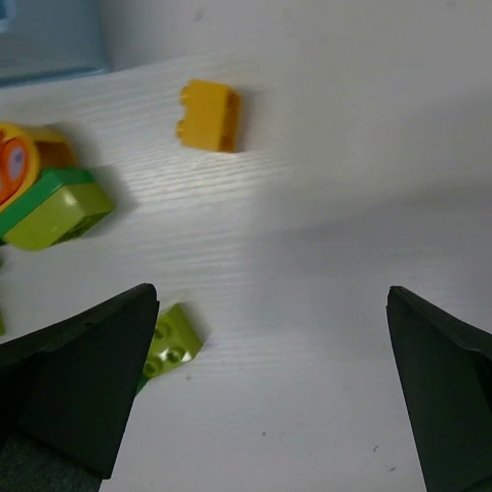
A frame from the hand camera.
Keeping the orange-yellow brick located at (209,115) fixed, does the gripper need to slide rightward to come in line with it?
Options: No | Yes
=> No
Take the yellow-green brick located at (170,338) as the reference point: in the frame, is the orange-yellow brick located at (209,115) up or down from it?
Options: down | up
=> up
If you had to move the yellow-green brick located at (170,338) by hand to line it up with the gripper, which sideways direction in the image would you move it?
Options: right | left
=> right
